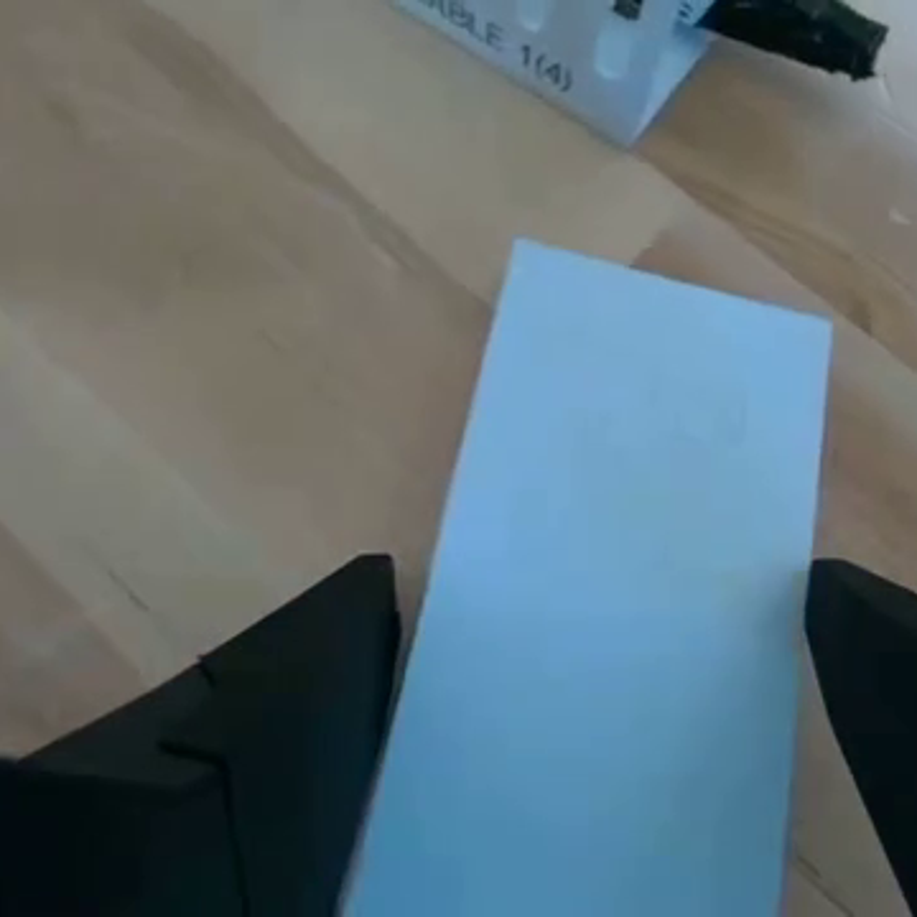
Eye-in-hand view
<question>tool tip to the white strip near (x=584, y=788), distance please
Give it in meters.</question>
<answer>Around 0.023 m</answer>
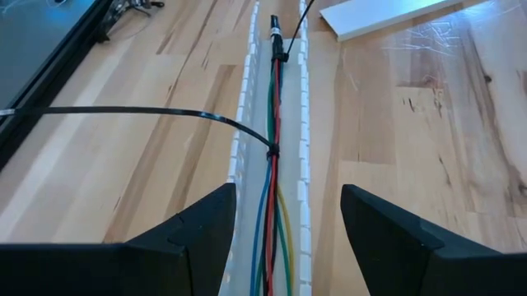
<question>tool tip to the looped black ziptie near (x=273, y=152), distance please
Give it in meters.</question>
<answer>Around 0.120 m</answer>
